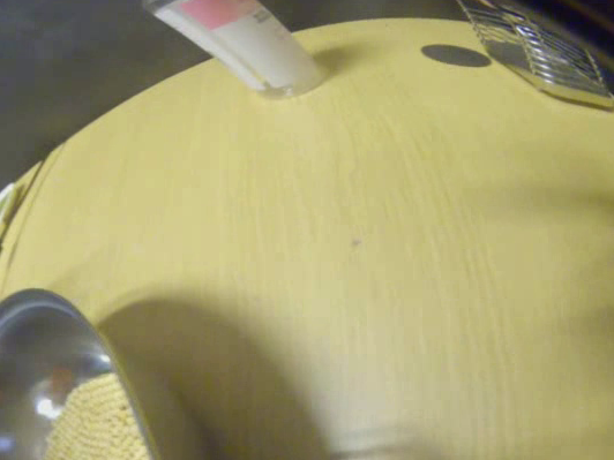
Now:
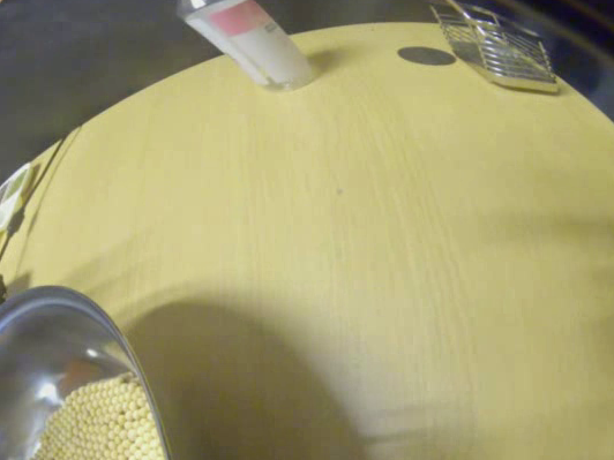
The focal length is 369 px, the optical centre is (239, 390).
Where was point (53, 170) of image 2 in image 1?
[35, 191]
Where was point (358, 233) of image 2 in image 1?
[384, 302]
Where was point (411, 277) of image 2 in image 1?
[453, 373]
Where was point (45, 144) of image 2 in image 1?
[28, 164]
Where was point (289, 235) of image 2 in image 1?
[290, 300]
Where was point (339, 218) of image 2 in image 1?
[359, 277]
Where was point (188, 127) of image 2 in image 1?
[172, 143]
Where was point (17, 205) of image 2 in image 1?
out of view
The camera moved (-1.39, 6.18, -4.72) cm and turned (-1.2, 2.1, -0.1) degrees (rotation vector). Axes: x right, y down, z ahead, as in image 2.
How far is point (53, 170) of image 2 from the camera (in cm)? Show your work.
Match in image 1: (35, 191)
Lens distortion: too large to triangulate
Depth by eye ≈ 42.9 cm
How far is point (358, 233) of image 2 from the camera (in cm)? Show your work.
Match in image 1: (384, 302)
Lens distortion: too large to triangulate
Depth by eye ≈ 20.0 cm
